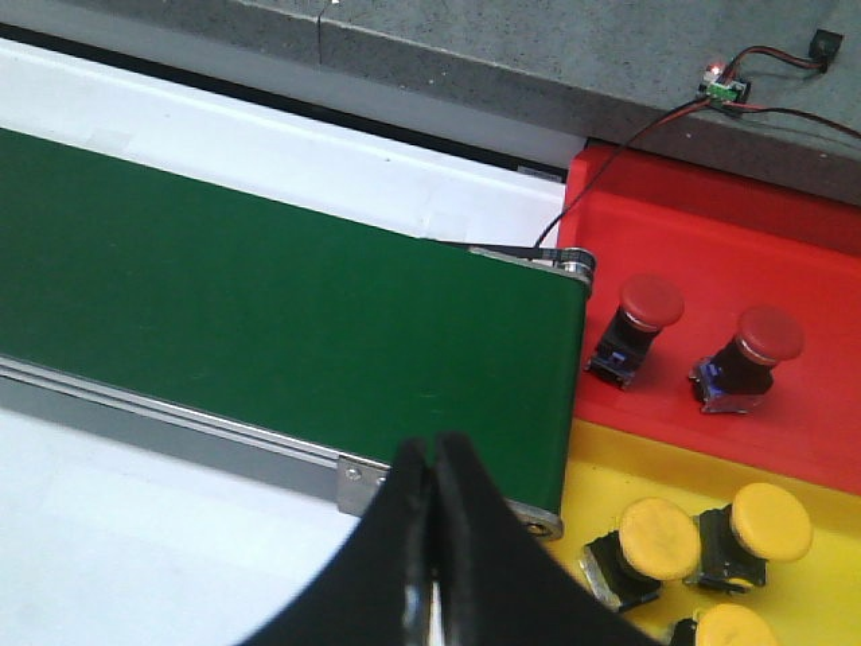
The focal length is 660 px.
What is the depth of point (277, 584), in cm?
35.0
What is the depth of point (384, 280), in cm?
38.6
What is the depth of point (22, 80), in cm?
55.9
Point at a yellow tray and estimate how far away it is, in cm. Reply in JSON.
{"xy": [809, 602], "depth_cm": 37.2}
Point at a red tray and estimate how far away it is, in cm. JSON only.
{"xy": [659, 216], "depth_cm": 54.2}
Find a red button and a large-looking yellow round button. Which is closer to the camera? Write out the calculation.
Red button: at (653, 302), depth ≈ 38.8 cm
Large-looking yellow round button: at (659, 537), depth ≈ 30.5 cm
Compare the depths: 30.5 < 38.8
Closer: large-looking yellow round button
